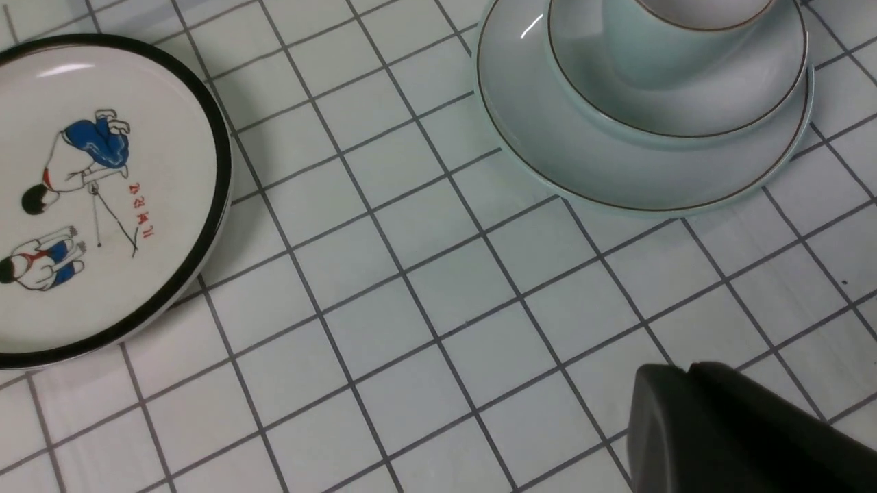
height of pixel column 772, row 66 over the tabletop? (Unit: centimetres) approx. 3.8 cm
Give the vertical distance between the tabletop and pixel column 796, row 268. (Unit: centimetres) approx. 0.0 cm
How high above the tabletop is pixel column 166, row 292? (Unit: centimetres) approx. 2.3 cm
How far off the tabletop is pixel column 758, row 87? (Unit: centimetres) approx. 3.2 cm
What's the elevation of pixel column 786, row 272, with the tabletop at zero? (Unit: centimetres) approx. 0.0 cm
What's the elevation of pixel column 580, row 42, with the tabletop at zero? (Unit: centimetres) approx. 2.0 cm
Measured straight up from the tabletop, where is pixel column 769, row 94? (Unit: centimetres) approx. 3.9 cm
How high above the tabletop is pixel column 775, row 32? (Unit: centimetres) approx. 4.0 cm
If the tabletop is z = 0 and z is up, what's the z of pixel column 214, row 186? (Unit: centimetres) approx. 1.8 cm
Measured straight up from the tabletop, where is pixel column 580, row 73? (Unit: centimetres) approx. 2.0 cm
